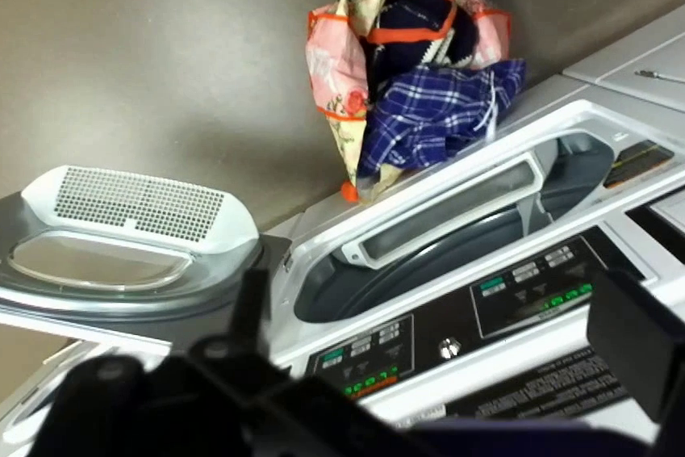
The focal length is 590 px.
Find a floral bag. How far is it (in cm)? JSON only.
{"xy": [342, 21], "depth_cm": 114.5}
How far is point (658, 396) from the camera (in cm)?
12.9
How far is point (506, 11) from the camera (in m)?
1.39
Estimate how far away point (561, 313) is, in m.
0.48
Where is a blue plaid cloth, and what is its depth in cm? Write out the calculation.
Position in the image: (439, 106)
Edge pixels: (367, 126), (512, 100)
Size in the image = sqrt((512 - 367)^2 + (126 - 100)^2) = 147 px
Physical size: about 30.4 cm
Distance from the camera = focal length * physical size / size in the image = 590 * 30.4 / 147 = 122.0 cm
